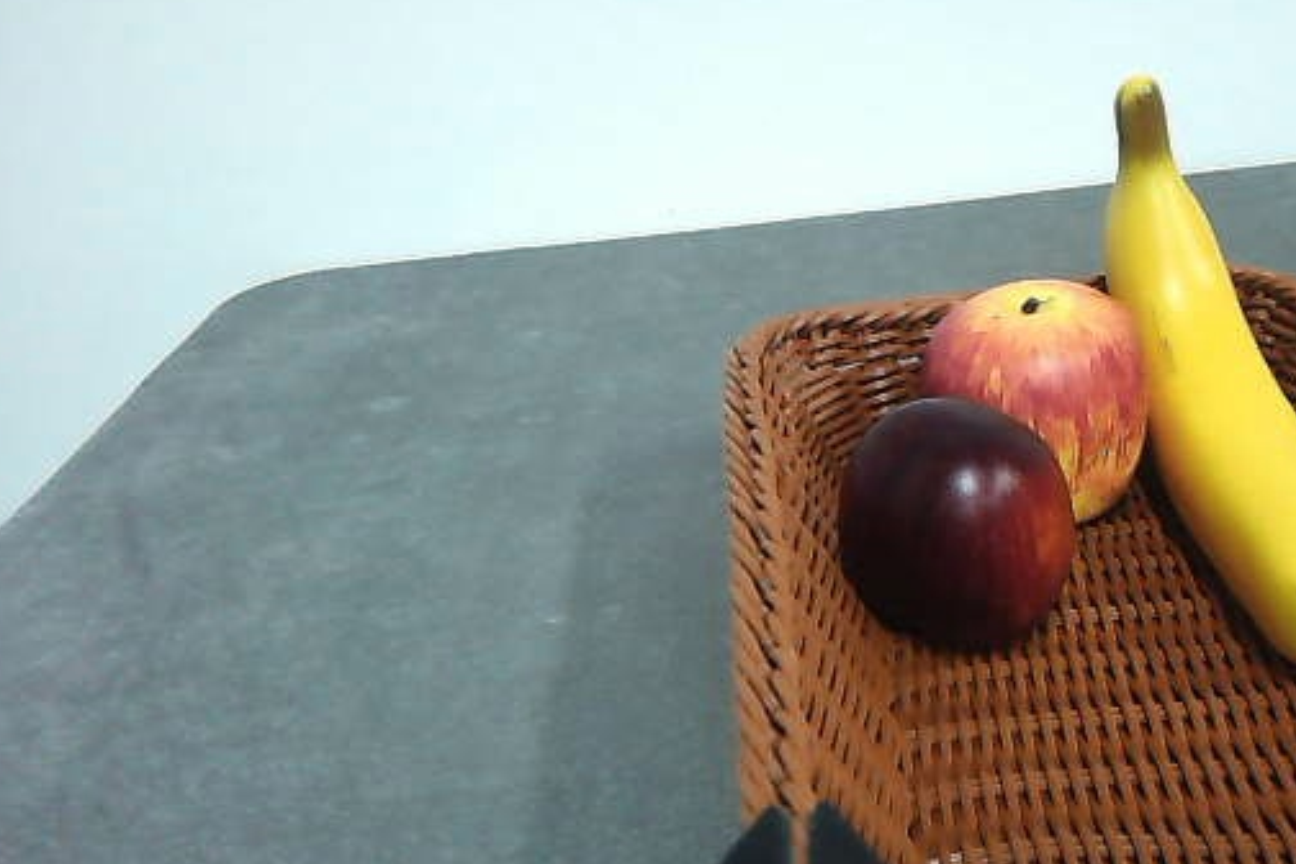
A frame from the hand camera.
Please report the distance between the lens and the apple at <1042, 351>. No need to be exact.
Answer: About 33 centimeters from the camera.
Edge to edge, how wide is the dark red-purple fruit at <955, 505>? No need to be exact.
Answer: The dark red-purple fruit at <955, 505>: about 6 centimeters.
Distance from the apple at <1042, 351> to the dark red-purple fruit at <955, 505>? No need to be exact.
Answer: Somewhere around 7 centimeters.
